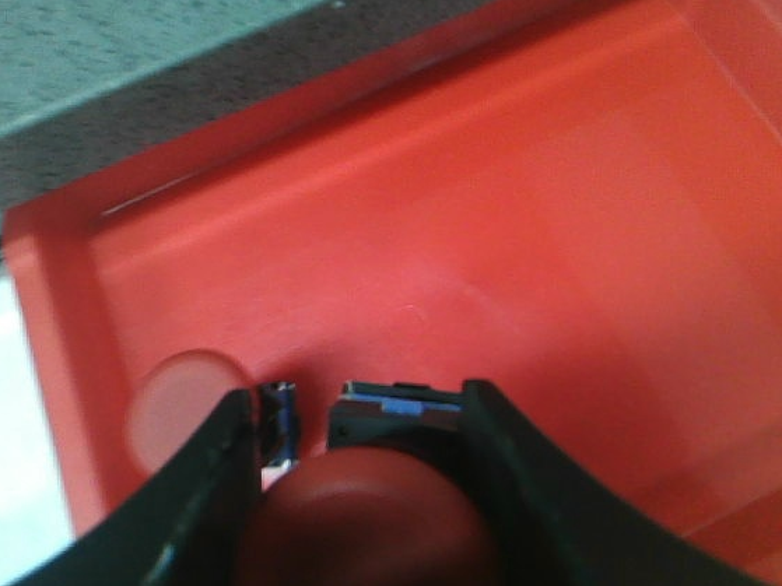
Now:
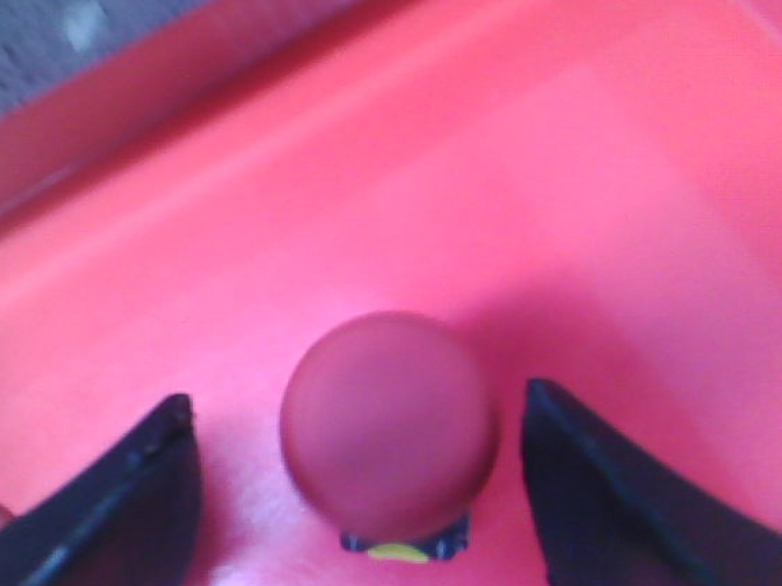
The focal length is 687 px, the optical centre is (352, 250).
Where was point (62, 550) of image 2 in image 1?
on the gripper
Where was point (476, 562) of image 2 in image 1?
hidden
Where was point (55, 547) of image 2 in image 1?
on the gripper
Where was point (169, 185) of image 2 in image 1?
[302, 177]
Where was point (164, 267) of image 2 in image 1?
[294, 235]
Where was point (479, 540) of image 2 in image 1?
hidden
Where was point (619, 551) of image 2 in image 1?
on the gripper
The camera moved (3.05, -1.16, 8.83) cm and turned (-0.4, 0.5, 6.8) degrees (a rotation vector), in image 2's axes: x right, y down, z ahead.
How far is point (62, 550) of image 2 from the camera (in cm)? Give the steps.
Match in image 1: it moves with the camera, so can't triangulate
Depth by eye ≈ 7.1 cm
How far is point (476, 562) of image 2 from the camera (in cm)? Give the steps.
Match in image 1: hidden, so can't triangulate
Depth by eye ≈ 18.0 cm
